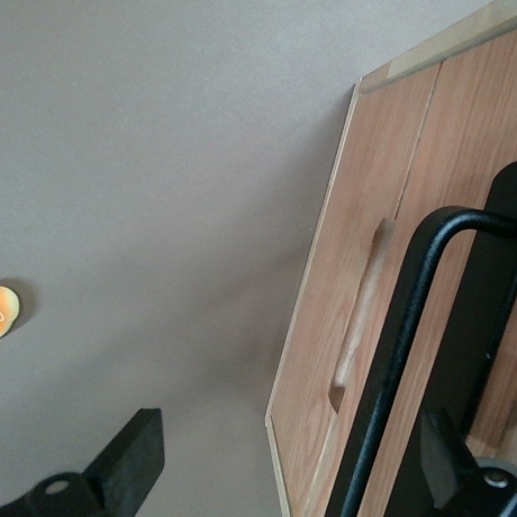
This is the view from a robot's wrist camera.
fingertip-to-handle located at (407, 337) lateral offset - right 40 mm
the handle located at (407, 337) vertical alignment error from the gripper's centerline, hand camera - up 29 mm
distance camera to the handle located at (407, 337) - 139 mm
